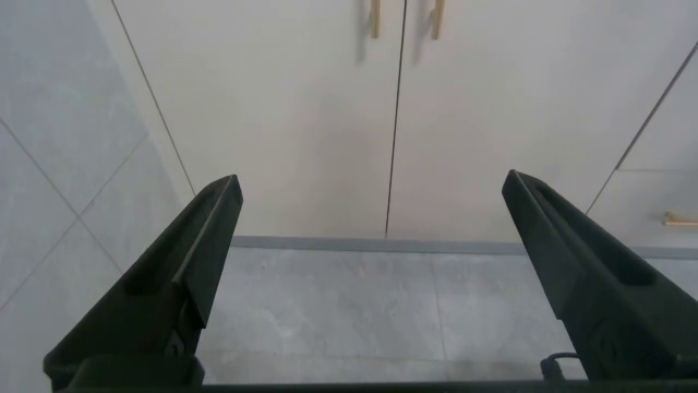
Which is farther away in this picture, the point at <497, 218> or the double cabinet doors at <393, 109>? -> The point at <497, 218>.
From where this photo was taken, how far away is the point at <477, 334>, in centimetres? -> 73.7 centimetres.
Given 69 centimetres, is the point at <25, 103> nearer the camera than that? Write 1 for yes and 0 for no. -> 1
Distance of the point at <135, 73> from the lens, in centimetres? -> 54.1 centimetres.
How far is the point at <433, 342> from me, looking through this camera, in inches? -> 28.7 inches.
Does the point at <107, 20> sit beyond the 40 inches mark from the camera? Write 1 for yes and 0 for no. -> 0
